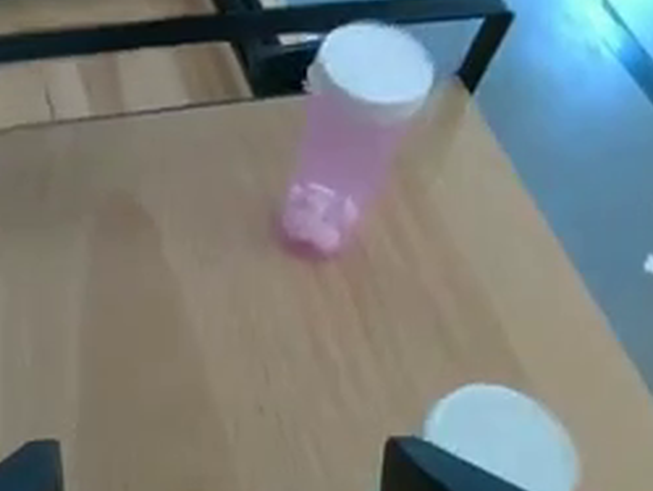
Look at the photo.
**How far into the scene is the pink bottle @ x=352, y=129, counting from the camera in cm? Number only.**
20.5

**Guess how far the spot at pixel x=148, y=82 is from the lens. (Unit: cm) Number only.**
48.6

**whats closer to the camera the spot at pixel x=179, y=135 or the spot at pixel x=376, y=158**
spot at pixel x=376, y=158

**What is the distance between the camera and the spot at pixel x=638, y=137 in cm? Number only.**
190.9

**What depth would a depth sensor at the camera report for the spot at pixel x=3, y=389 in cm? Number only.**
19.7

**What's the distance from my viewpoint to the spot at pixel x=336, y=195 in cm? Number only.**
22.9

